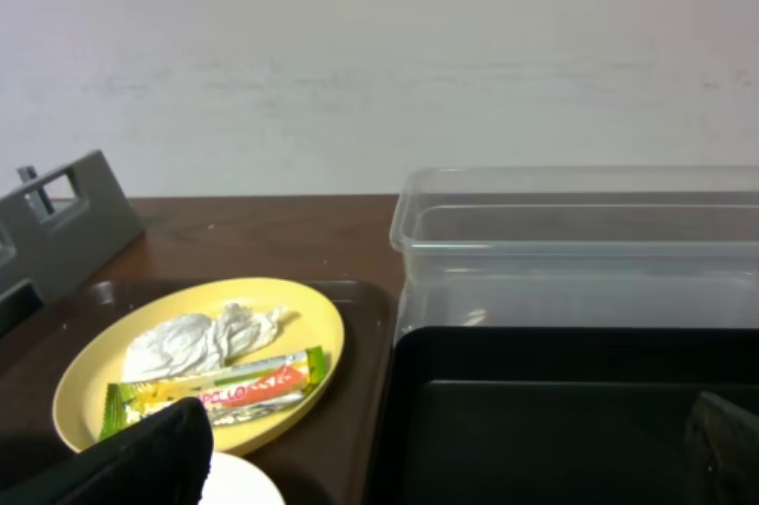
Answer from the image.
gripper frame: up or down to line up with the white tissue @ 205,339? Down.
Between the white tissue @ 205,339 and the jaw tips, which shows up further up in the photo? The white tissue @ 205,339.
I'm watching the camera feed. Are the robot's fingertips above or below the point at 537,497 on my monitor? Above.
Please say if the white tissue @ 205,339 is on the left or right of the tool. Left.
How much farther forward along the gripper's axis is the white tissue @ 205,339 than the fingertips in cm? 20.4 cm.
